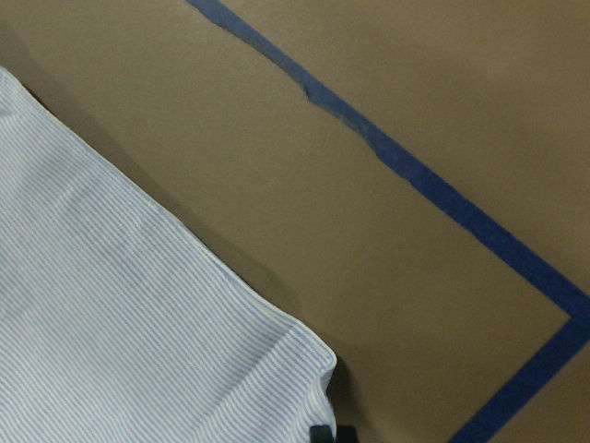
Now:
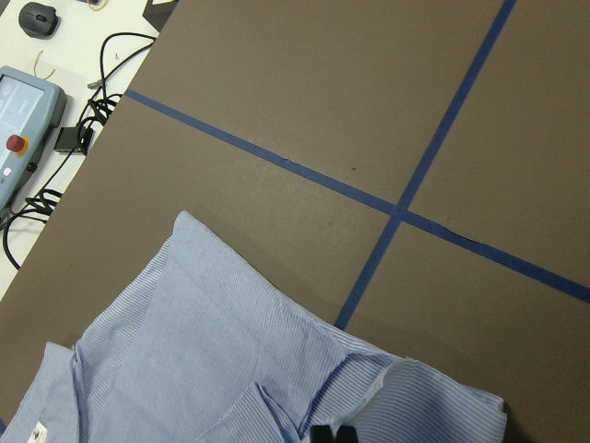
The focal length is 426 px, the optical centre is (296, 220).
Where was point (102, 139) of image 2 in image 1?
out of view
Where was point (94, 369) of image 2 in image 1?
out of view
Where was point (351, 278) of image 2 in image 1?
out of view
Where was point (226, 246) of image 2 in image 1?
out of view
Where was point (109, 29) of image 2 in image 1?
out of view
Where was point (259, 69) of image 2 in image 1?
out of view
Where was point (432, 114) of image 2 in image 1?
out of view
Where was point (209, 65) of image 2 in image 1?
out of view
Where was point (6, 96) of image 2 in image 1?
out of view
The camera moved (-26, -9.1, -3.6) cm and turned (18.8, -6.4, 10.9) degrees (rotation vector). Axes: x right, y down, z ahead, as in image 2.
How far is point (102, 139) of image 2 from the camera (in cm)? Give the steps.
Same point in image 1: out of view, so can't triangulate
Estimated depth ≈ 54.7 cm
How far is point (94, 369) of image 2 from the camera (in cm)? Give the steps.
Same point in image 1: out of view, so can't triangulate
Estimated depth ≈ 44.0 cm
